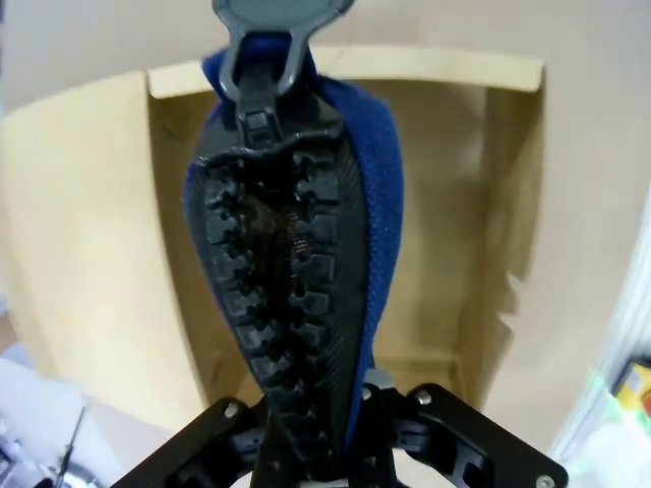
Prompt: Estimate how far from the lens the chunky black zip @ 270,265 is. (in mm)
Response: approximately 74 mm

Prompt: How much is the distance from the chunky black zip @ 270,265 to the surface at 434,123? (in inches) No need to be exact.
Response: approximately 7 in

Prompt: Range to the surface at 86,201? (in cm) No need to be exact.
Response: approximately 18 cm

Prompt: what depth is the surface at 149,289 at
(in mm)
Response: approximately 192 mm

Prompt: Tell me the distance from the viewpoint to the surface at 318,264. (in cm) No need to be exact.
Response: approximately 7 cm

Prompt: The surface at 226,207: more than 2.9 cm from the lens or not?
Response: yes

